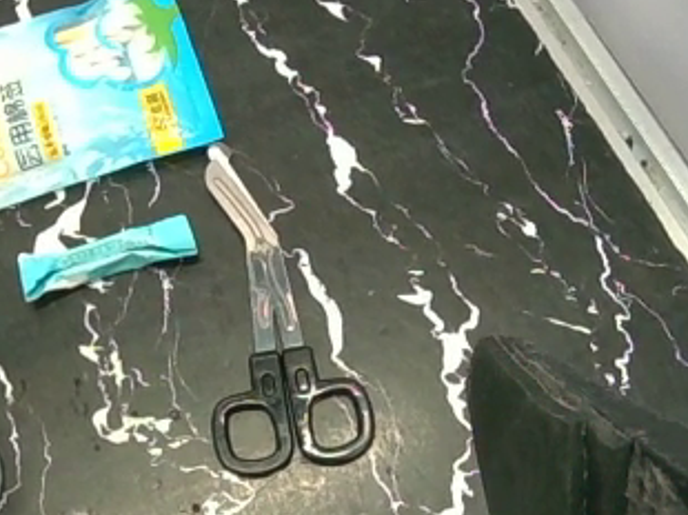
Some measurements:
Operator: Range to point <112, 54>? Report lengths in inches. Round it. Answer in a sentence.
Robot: Point <112, 54> appears at a camera distance of 15in.
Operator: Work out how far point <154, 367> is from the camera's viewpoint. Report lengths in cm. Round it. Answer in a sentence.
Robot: Point <154, 367> is at a depth of 35cm.
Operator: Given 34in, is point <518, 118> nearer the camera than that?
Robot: Yes
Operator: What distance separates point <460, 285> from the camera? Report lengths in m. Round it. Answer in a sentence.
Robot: In this image, the depth of point <460, 285> is roughly 0.37m.
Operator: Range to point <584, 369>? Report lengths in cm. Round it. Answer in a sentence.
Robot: The camera sees point <584, 369> at a depth of 36cm.
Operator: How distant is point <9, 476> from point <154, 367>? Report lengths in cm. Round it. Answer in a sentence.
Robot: The distance of point <154, 367> from point <9, 476> is about 7cm.
